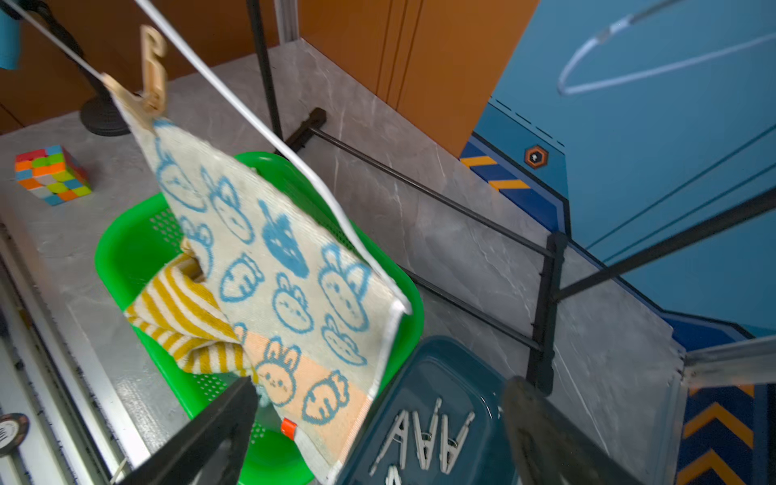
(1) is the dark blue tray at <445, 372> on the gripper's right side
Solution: Yes
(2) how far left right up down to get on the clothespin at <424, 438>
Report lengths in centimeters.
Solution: Adjust 5.8 centimetres to the right and 29.9 centimetres down.
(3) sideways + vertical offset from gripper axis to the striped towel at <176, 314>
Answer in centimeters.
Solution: To line the gripper up with the striped towel at <176, 314> in its own frame, it should move 21.0 centimetres to the left and 10.2 centimetres down.
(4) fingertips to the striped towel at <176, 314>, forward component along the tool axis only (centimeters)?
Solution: About 15.1 centimetres, forward only.
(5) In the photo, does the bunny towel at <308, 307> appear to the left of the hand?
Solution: Yes
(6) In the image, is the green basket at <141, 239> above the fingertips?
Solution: Yes.
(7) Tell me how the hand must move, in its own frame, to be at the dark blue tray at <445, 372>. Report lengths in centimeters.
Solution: Measured from the fingertips in gripper coordinates, the dark blue tray at <445, 372> lies 9.6 centimetres to the right, 26.4 centimetres down and 21.8 centimetres forward.
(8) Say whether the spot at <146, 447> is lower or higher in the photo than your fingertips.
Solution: In the photo, the spot at <146, 447> appears lower than the fingertips.
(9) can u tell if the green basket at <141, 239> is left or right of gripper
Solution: Hmm, left.
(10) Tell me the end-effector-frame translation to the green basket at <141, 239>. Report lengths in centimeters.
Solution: Measured from the fingertips in the end effector's frame, the green basket at <141, 239> lies 32.5 centimetres to the left, 7.9 centimetres down and 26.1 centimetres forward.
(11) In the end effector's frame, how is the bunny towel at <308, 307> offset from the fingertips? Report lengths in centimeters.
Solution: The hand-frame displacement from the fingertips to the bunny towel at <308, 307> is 5.5 centimetres to the left, 4.8 centimetres down and 9.9 centimetres forward.
